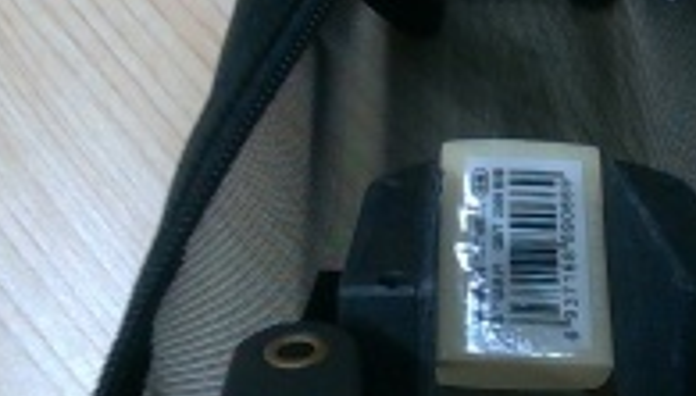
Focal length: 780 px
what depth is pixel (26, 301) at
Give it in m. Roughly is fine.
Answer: 0.17 metres
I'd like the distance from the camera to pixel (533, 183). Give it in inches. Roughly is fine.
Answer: 4 inches
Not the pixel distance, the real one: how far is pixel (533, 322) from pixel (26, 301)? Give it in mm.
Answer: 121 millimetres
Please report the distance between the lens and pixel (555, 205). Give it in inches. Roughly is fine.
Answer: 4 inches
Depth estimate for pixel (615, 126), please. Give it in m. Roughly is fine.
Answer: 0.16 metres
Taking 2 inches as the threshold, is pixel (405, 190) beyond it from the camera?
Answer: yes
